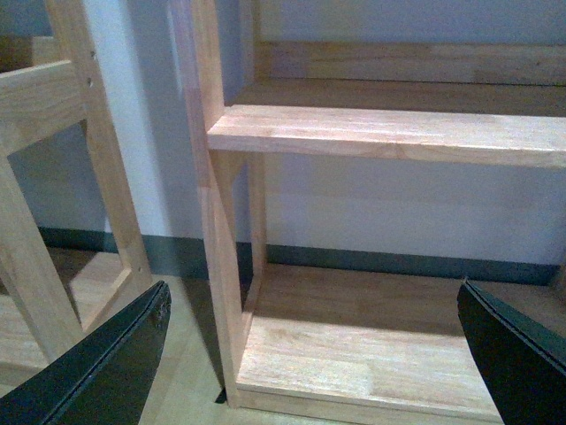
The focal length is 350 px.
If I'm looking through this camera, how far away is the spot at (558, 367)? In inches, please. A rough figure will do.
~3 in
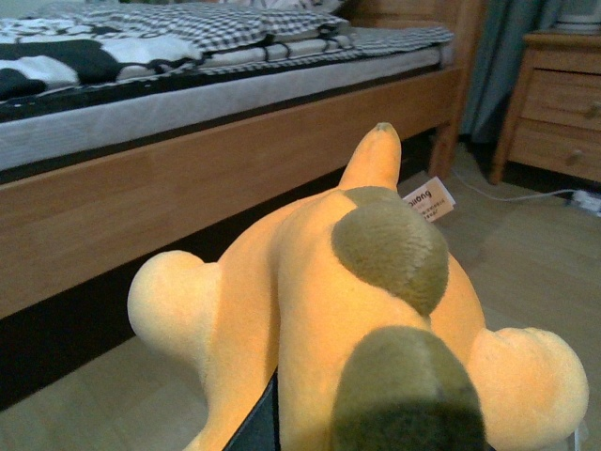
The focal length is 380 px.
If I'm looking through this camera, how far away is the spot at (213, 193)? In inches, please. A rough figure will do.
~25 in
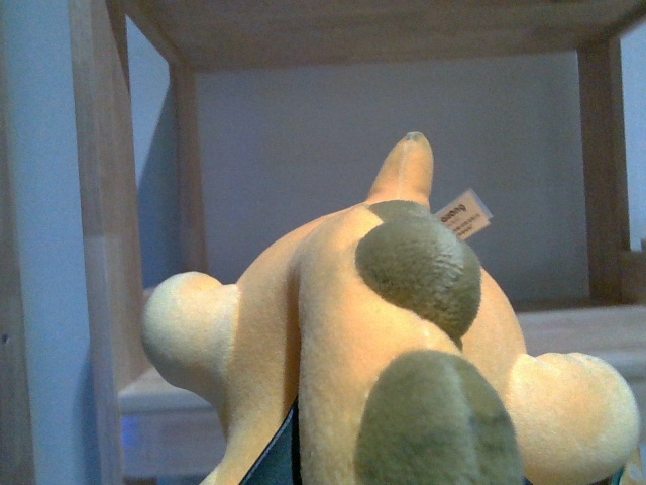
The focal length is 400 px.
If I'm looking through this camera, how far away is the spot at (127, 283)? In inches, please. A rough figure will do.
~14 in
